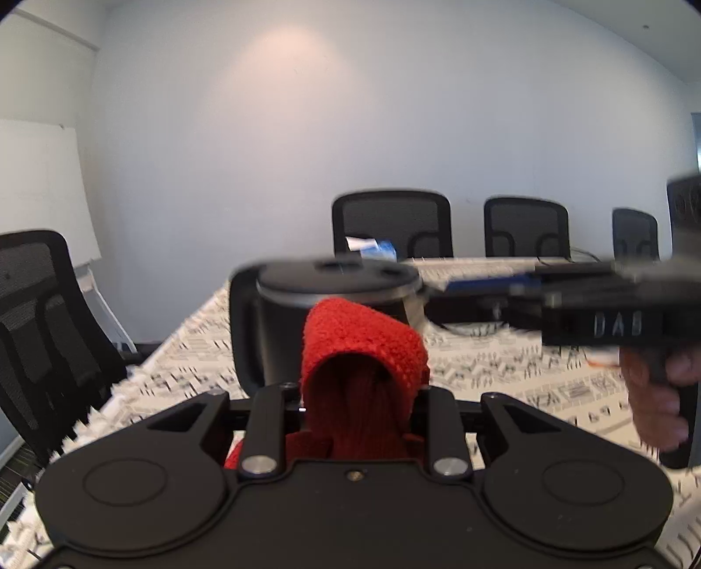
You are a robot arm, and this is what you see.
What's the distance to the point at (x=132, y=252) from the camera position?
178.9 centimetres
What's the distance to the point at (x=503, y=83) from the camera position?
170.6 centimetres
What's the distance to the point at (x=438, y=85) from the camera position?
170.2 centimetres
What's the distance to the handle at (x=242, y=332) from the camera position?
27.4 centimetres
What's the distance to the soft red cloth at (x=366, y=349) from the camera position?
9.0 centimetres
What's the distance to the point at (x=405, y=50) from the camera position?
162.7 centimetres
